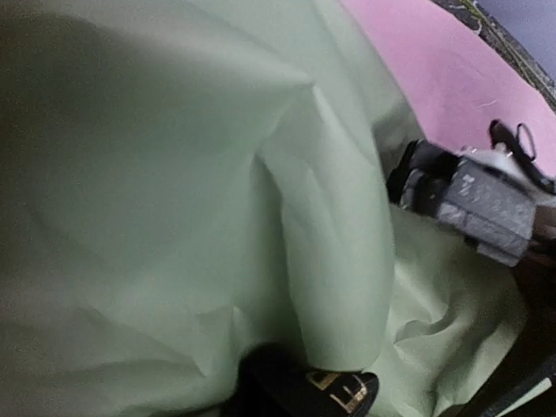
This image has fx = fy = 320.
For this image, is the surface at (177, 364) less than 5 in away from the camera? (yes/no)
yes

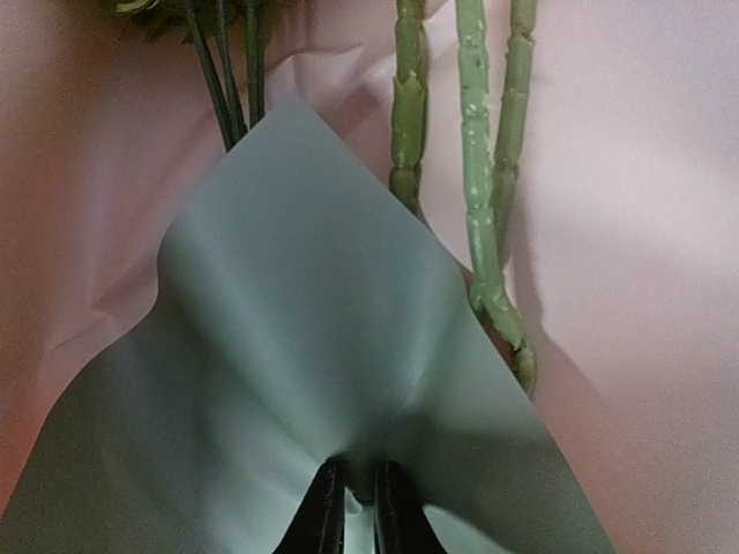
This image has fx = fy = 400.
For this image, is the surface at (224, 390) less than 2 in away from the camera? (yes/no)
no

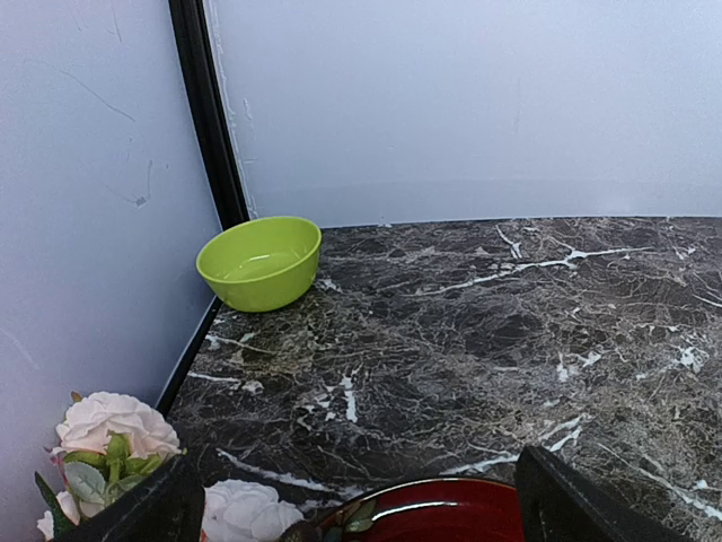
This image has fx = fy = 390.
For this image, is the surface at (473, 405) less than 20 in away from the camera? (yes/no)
yes

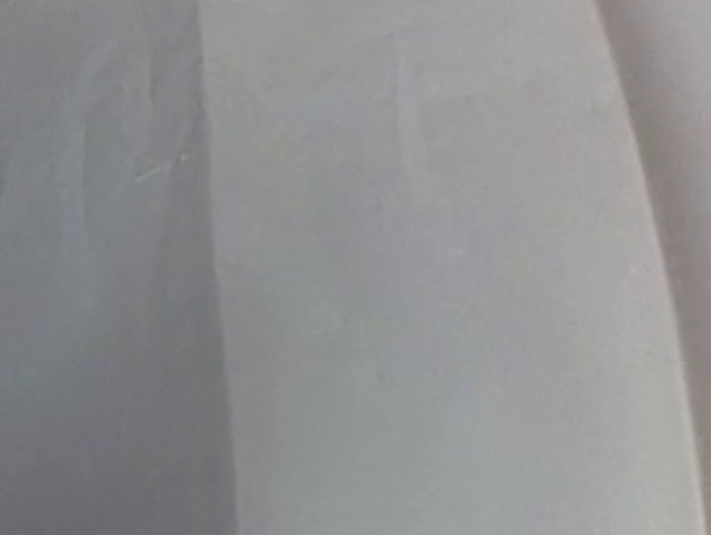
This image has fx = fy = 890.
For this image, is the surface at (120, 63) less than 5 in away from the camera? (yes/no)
no

